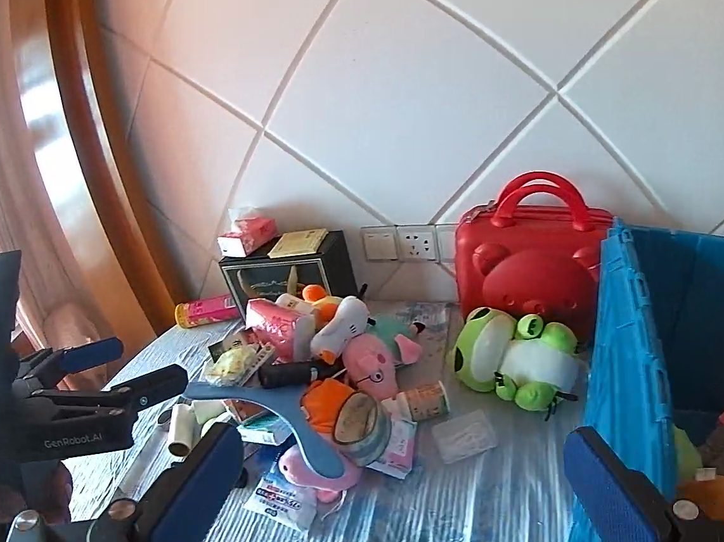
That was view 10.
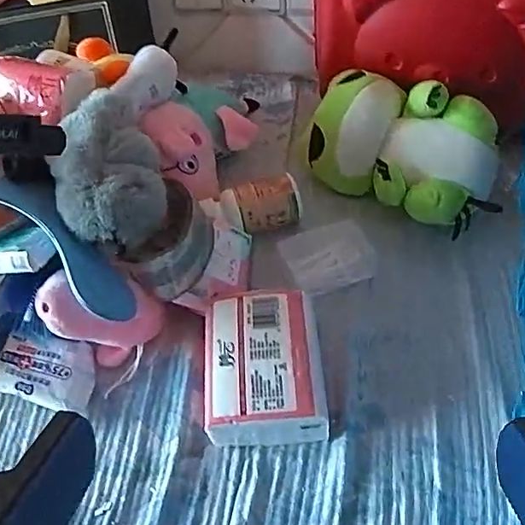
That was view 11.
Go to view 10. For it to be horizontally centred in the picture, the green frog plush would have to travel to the left.
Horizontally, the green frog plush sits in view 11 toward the right.
